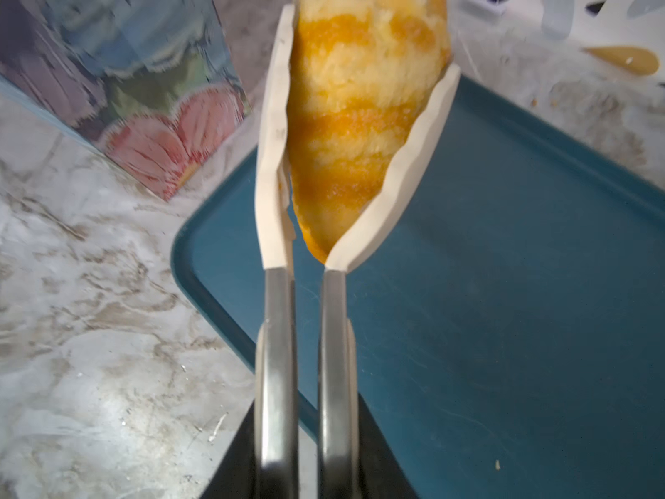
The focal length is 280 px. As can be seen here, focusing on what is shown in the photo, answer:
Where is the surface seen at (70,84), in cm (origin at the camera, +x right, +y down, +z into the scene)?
(-13.6, -8.0, 13.3)

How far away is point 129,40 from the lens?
0.149 m

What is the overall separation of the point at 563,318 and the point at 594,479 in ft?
0.276

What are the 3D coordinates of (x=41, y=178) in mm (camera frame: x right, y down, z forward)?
(-267, -61, 232)

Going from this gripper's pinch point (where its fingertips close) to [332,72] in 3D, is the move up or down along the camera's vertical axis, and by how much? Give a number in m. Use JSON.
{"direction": "up", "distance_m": 0.112}

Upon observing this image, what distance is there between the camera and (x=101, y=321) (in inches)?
7.89

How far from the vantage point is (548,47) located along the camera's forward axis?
278mm

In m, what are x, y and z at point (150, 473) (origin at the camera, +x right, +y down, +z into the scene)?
(-0.121, 0.139, 0.176)

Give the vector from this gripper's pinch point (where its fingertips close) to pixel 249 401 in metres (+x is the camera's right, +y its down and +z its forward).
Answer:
(-0.047, 0.047, 0.094)

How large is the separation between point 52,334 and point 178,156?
16.1cm

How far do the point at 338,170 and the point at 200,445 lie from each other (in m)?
0.190

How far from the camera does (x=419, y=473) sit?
175mm

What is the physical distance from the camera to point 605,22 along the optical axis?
0.875 ft

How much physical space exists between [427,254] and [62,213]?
0.305 m

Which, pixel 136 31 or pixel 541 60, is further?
pixel 541 60

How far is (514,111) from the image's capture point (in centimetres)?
23.4

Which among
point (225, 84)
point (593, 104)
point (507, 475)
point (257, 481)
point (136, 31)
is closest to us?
point (257, 481)

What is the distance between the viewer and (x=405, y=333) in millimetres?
194

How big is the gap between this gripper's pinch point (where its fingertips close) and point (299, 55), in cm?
12.0

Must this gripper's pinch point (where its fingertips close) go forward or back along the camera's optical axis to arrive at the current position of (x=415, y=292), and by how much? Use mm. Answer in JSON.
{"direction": "forward", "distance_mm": 106}

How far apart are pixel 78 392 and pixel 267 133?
8.97 inches

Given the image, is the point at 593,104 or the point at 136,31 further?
the point at 593,104

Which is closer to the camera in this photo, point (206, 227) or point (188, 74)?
point (188, 74)

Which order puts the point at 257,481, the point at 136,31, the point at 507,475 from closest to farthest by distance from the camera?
the point at 257,481, the point at 136,31, the point at 507,475

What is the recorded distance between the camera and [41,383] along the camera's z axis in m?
0.188

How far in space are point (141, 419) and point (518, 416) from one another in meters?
0.246

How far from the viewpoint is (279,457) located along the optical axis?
6.1 cm
